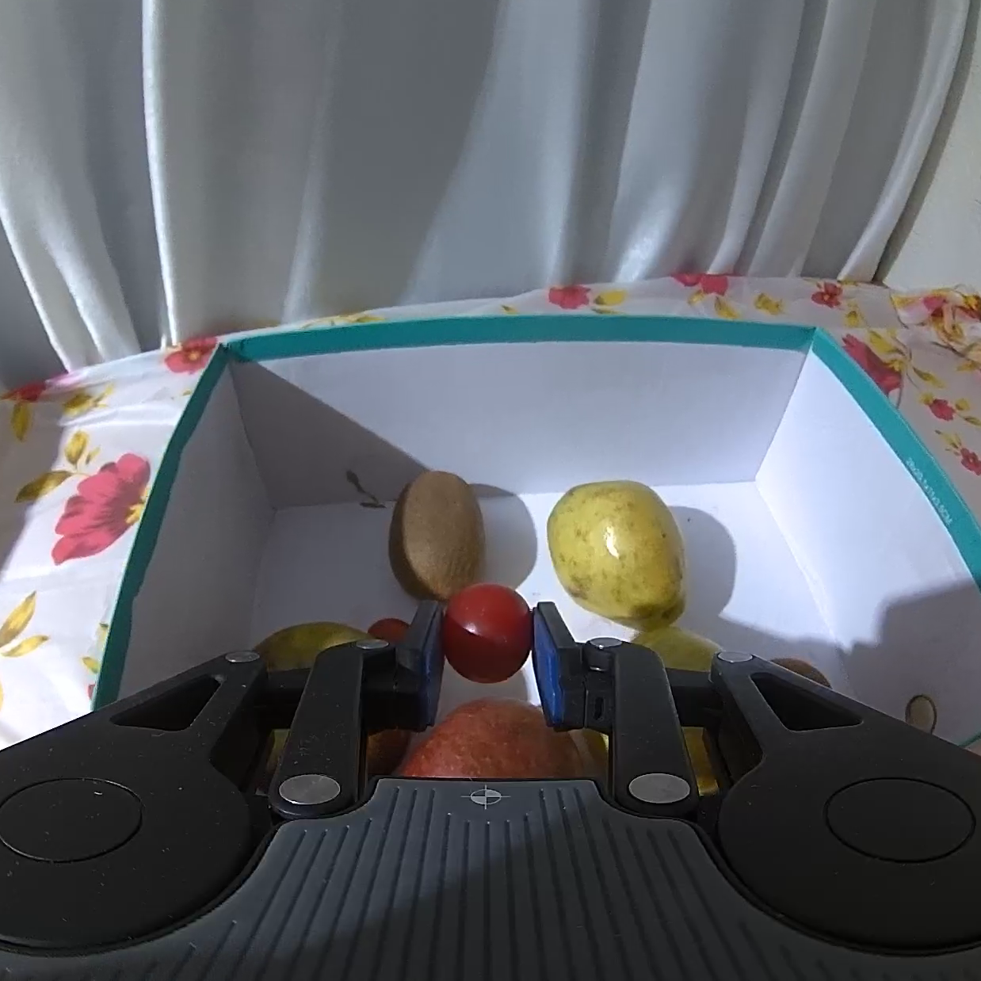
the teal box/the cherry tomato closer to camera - The cherry tomato
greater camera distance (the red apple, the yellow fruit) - The yellow fruit
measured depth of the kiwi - 256 millimeters
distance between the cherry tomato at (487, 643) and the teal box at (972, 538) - 183 millimeters
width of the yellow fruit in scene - 55 millimeters
